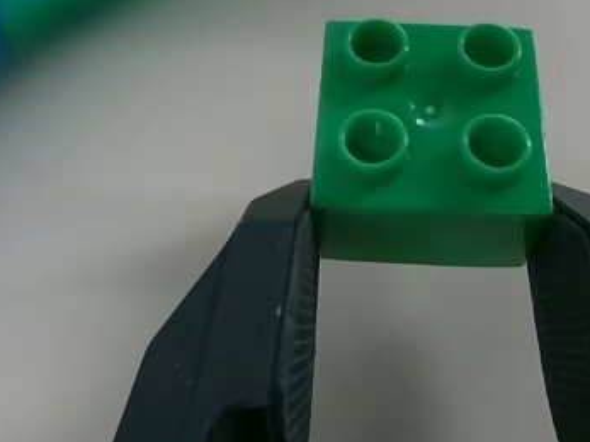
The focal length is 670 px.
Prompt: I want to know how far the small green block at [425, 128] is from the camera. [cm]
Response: About 9.3 centimeters.

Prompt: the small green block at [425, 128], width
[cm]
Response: About 3.1 centimeters.

